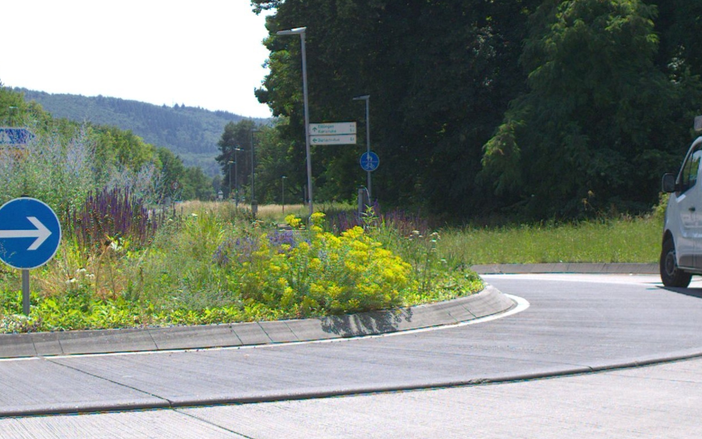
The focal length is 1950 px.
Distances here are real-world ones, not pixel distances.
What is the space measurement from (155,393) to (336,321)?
4015mm

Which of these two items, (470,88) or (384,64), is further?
(384,64)

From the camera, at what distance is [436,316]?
692 inches

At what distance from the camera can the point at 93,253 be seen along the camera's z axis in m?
17.8

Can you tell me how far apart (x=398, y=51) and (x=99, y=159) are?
164ft

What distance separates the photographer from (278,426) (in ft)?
37.2

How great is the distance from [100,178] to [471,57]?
4354 centimetres

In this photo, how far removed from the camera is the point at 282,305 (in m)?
17.0

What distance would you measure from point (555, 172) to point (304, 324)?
39746 millimetres

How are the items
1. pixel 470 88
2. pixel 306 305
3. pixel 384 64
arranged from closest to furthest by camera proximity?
pixel 306 305 < pixel 470 88 < pixel 384 64

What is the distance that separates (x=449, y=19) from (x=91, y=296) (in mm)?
48361

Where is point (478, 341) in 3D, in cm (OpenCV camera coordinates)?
(106, 101, 1632)

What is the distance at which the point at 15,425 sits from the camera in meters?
11.5

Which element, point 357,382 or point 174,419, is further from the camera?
point 357,382

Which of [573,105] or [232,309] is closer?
[232,309]

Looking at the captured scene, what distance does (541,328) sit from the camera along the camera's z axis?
57.7 feet

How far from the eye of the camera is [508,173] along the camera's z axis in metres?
63.0

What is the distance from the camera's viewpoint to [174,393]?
1262 centimetres

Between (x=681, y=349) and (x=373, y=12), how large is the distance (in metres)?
45.4

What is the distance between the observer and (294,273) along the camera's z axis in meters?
16.8

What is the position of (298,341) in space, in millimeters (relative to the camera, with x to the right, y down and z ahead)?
(-426, 992, 15961)

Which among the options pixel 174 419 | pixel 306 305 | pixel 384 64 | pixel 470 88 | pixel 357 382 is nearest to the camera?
pixel 174 419

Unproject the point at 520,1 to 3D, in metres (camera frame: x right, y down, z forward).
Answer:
(5.53, -7.04, 63.89)
